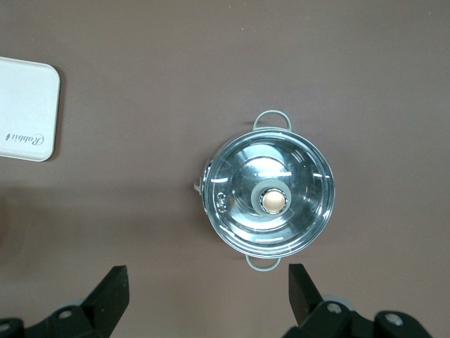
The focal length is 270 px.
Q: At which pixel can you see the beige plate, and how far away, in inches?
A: I'd need a view that shows the beige plate, and this one doesn't.
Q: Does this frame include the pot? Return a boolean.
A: True
